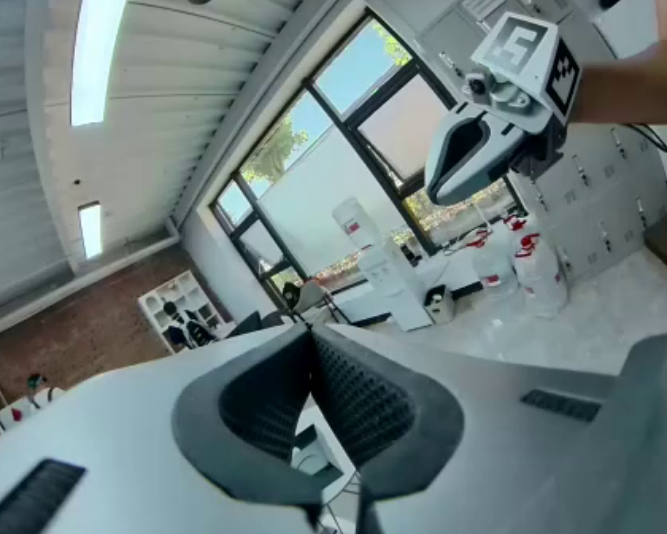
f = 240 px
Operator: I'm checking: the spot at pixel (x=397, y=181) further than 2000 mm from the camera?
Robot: yes
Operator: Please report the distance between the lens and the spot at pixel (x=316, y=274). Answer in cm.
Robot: 426.9 cm
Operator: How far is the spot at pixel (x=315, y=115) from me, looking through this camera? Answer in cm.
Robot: 277.5 cm
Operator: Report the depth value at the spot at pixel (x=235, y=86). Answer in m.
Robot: 2.279 m
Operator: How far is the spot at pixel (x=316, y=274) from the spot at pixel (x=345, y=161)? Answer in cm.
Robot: 205.3 cm
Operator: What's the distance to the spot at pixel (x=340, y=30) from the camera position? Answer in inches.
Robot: 74.2 in
